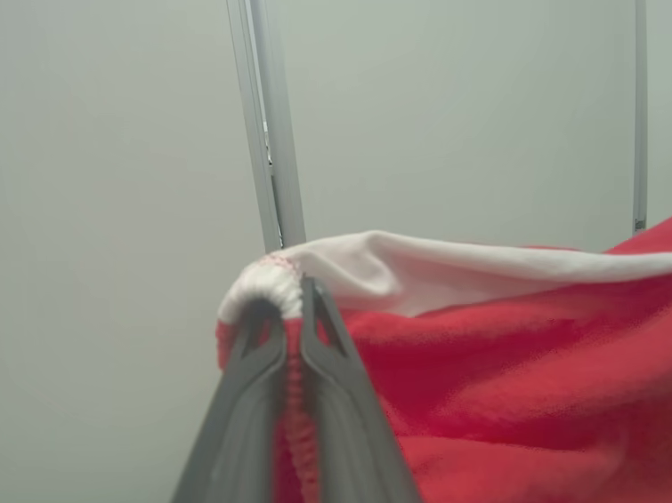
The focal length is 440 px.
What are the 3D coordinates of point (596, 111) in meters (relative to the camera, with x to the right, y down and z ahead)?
(0.617, -0.332, 1.081)

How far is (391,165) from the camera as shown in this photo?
80.1 centimetres

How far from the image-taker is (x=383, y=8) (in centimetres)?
74.4

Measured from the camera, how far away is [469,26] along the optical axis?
844 mm

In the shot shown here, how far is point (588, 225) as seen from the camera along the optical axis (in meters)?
1.123

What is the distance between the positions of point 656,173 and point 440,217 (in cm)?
60.8

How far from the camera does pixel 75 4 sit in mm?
516

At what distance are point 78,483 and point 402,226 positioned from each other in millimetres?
653

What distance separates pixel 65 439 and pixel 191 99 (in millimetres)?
499

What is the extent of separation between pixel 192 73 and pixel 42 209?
0.272 m

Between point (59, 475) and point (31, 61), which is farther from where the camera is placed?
point (59, 475)

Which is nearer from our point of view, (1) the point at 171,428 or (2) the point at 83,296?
(2) the point at 83,296

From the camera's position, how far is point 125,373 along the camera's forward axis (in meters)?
0.590

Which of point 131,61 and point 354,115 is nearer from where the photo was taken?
point 131,61

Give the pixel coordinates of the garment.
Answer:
[532, 401]

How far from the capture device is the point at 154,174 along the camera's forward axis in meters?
0.591

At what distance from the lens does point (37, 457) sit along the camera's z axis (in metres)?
0.534

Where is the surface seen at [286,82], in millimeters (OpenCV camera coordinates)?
(-77, -262, 677)
